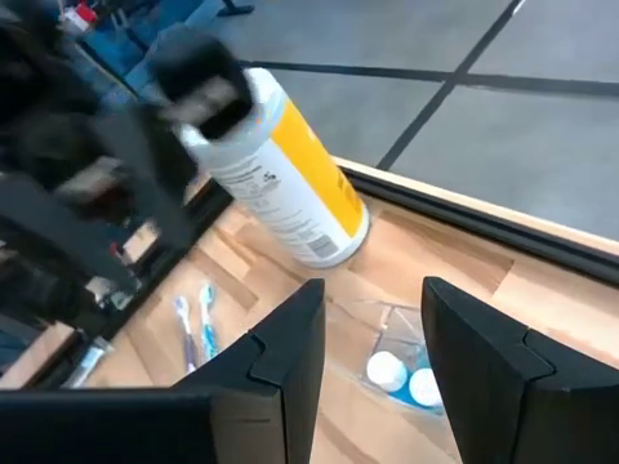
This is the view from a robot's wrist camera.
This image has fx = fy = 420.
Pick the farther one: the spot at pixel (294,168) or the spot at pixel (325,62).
The spot at pixel (325,62).

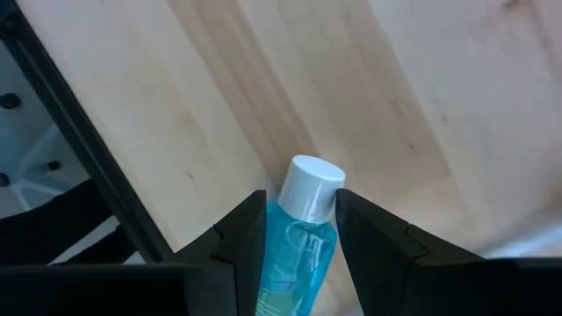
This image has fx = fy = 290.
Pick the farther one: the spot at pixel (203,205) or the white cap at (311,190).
The spot at pixel (203,205).

